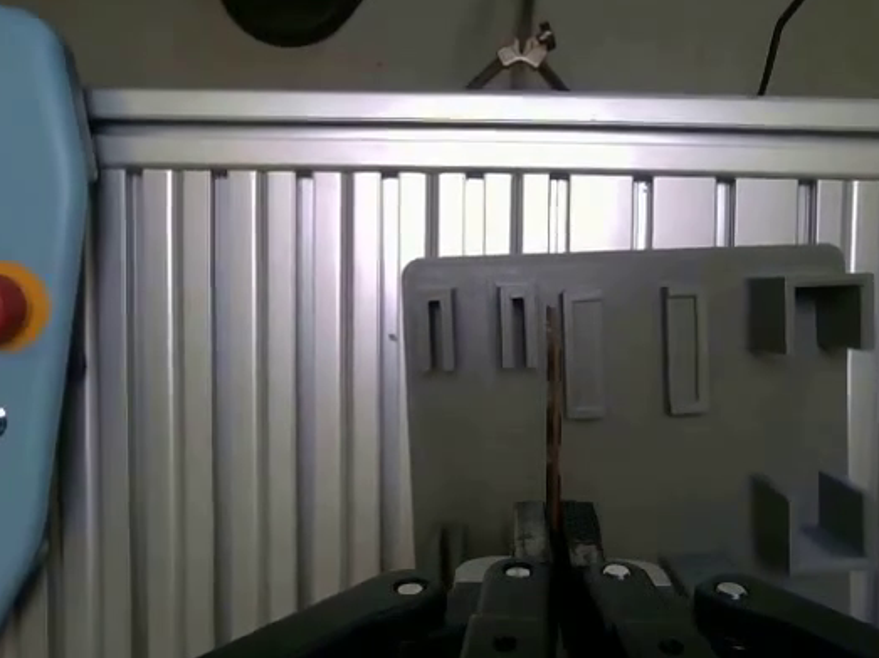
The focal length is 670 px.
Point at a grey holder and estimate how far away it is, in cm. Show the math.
Pixel: (789, 548)
Endpoints: (751, 526), (866, 520)
Span in the image = √((866 − 751)² + (526 − 520)²) = 115 px
Physical span ≈ 4.9 cm
Depth = focal length × physical span ÷ span in the image = 670 × 4.9 ÷ 115 = 28.5 cm
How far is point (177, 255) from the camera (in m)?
0.308
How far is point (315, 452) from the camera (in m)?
0.313
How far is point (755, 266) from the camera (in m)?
0.307
